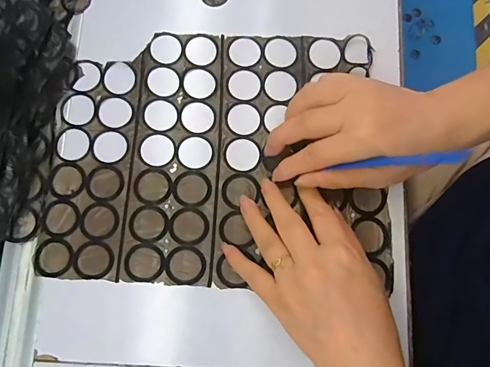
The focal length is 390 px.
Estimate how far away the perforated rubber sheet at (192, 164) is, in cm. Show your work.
Edge pixels: (15, 231), (392, 229)
True span ≈ 33.2 cm
Span in pixels = √((392 − 15)² + (231 − 229)²) = 377 px
Depth = focal length × true span / span in pixels = 390 × 33.2 / 377 = 34.3 cm
